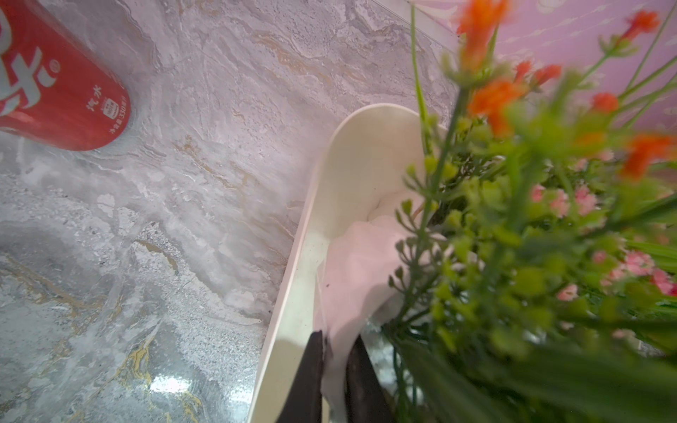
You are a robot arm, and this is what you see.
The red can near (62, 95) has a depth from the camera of 0.123 m.
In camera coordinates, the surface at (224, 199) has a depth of 0.204 m.
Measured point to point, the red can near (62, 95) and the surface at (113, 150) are 0.067 m apart.
